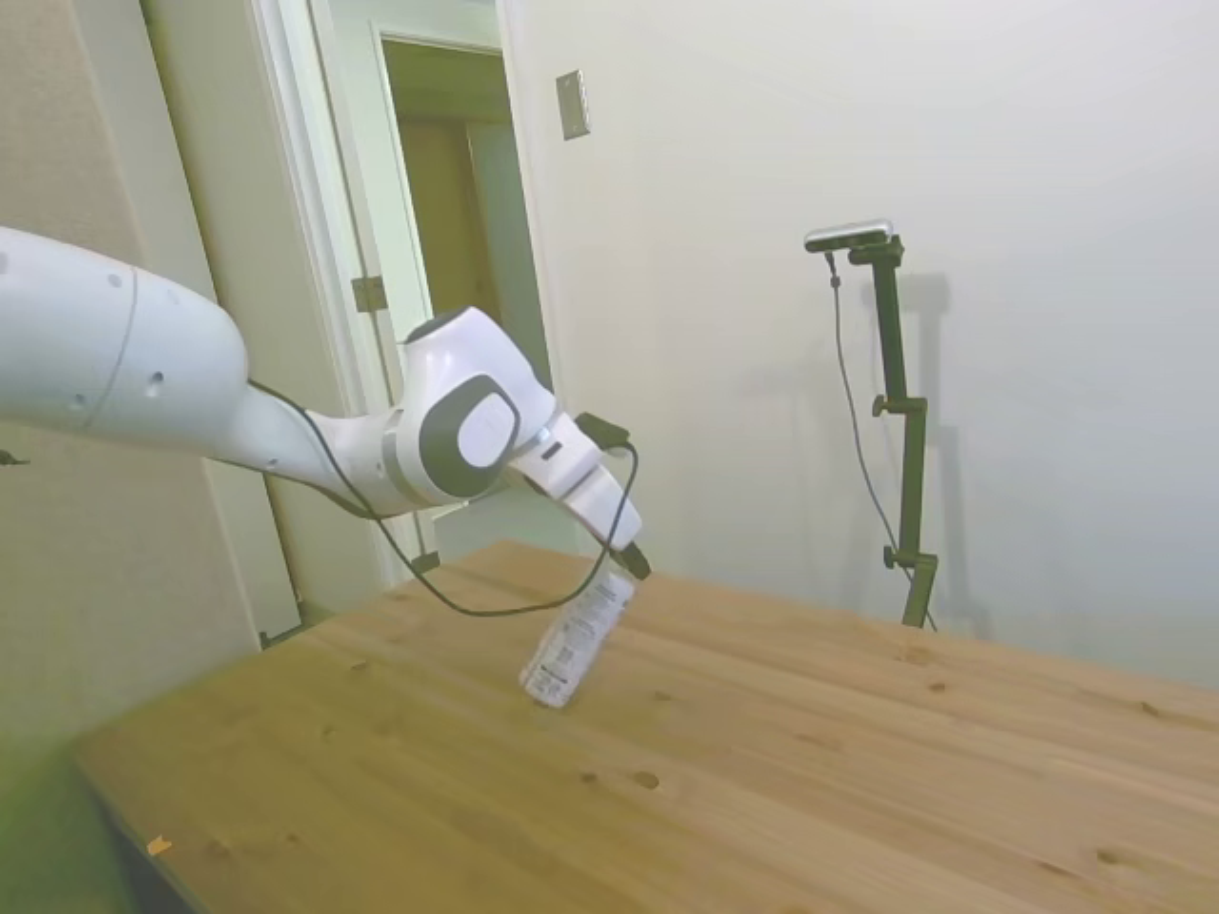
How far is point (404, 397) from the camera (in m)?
0.63
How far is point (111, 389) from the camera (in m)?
0.42
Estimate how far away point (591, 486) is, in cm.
67.4
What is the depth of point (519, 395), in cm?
67.4
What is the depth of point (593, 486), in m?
0.68
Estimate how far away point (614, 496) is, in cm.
68.0
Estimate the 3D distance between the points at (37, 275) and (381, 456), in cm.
26.9
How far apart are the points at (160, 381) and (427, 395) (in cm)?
20.9
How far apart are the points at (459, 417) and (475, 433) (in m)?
0.02
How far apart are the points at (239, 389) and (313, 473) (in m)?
0.16
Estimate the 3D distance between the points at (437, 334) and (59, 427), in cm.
27.7
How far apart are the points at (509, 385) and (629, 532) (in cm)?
17.3
